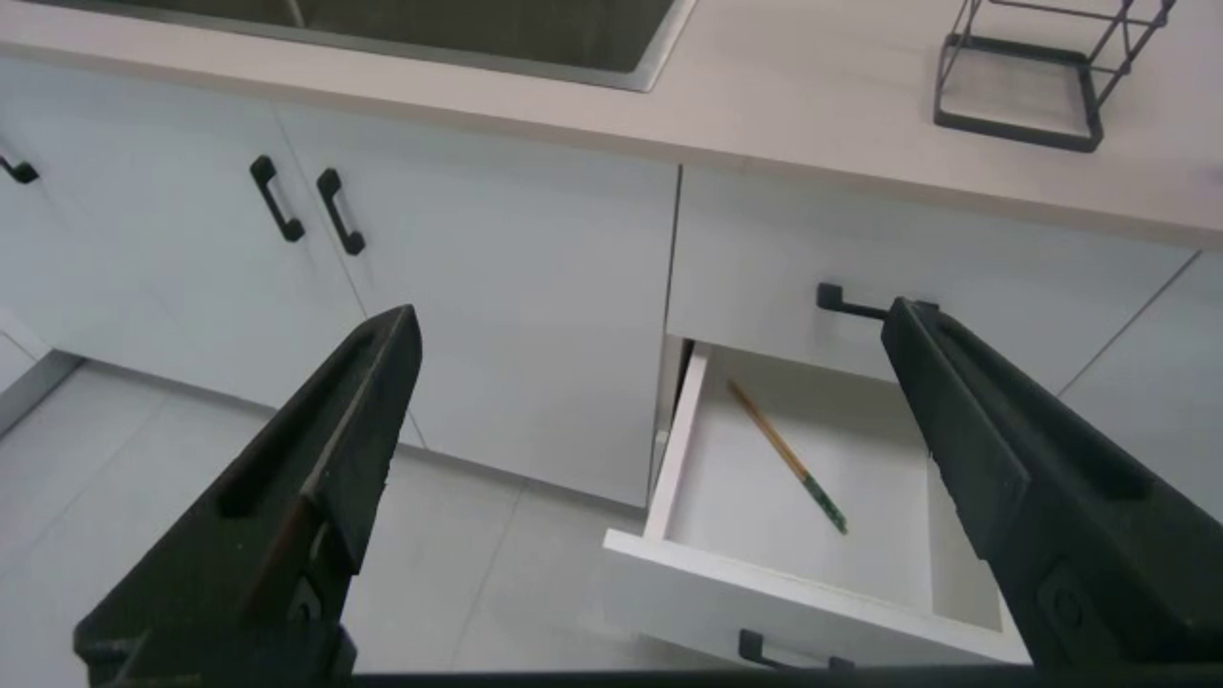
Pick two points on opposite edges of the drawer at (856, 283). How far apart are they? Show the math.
Actual size ≈ 37.6 cm
Opposite edges: (674, 251), (1118, 329)
Apparent size = sqrt((1118 - 674)^2 + (329 - 251)^2) = 451 px
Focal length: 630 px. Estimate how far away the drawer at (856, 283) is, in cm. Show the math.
Depth = focal length * actual size / apparent size = 630 * 37.6 / 451 = 52.5 cm
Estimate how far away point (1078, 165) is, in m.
0.473
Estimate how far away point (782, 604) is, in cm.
51.1
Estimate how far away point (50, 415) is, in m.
1.233
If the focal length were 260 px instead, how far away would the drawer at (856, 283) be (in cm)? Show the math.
Depth = focal length * actual size / apparent size = 260 * 37.6 / 451 = 21.7 cm
